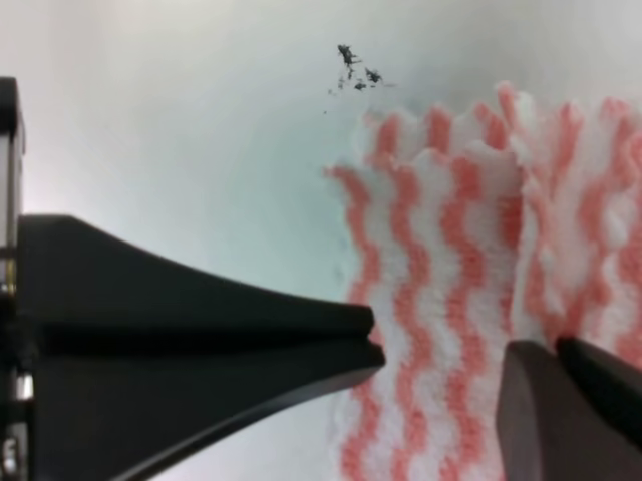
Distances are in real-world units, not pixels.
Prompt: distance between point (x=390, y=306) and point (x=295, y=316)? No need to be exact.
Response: That's roughly 2 inches.

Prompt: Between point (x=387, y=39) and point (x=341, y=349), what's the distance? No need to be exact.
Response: They're about 4 inches apart.

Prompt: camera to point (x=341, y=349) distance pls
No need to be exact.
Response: Close to 5 inches.

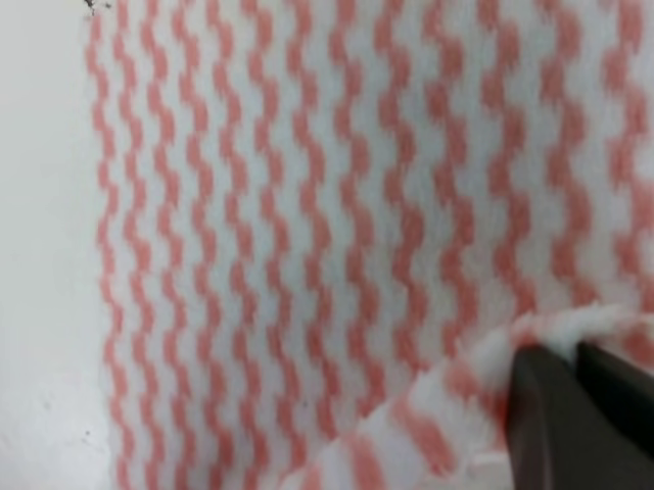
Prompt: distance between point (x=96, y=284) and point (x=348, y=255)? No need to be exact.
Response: That's roughly 4 inches.

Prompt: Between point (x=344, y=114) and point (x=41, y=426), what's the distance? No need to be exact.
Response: They're about 7 inches apart.

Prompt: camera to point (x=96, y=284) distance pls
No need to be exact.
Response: Close to 9 inches.

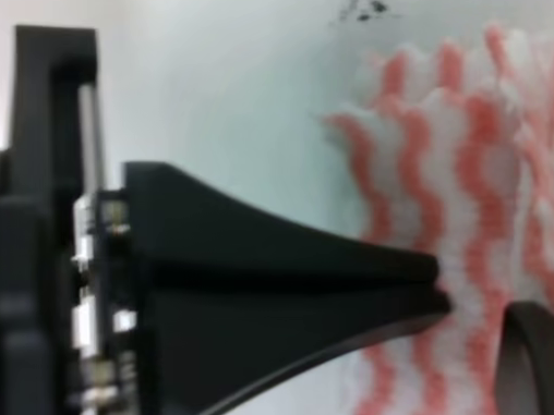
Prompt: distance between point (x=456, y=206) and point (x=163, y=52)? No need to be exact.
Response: That's roughly 4 inches.

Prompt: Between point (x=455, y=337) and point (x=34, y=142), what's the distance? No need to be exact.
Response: They're about 4 inches apart.

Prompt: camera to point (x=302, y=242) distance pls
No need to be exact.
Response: Close to 5 inches.

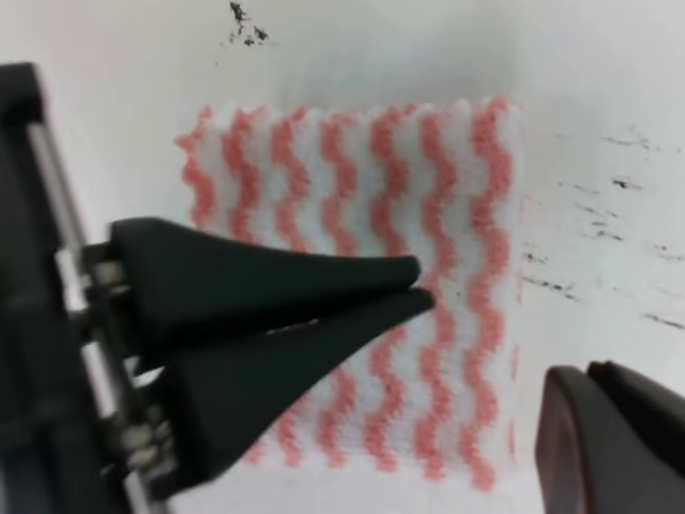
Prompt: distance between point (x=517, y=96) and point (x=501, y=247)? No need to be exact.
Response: That's roughly 2 inches.

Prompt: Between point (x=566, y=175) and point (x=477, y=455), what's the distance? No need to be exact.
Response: They're about 3 inches apart.

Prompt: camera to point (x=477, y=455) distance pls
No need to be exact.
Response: Close to 8 inches.

